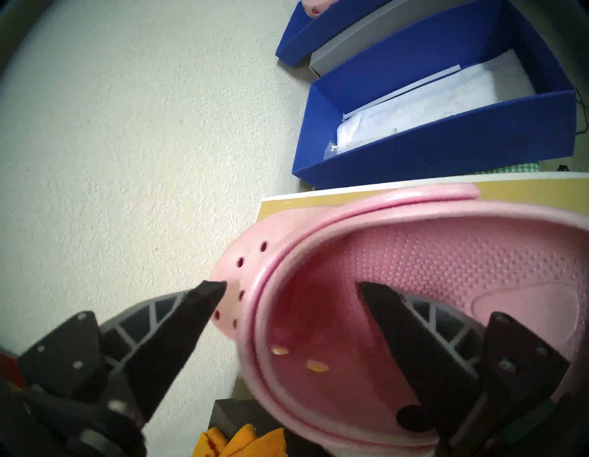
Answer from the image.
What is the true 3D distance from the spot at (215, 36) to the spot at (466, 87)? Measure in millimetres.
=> 335 mm.
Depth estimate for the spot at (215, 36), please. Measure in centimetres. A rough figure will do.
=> 27 cm.
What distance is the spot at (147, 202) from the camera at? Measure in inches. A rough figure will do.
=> 9 in.
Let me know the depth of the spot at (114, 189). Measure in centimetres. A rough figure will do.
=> 21 cm.
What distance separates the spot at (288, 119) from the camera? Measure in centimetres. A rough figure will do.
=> 37 cm.
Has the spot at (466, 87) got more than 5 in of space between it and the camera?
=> Yes.
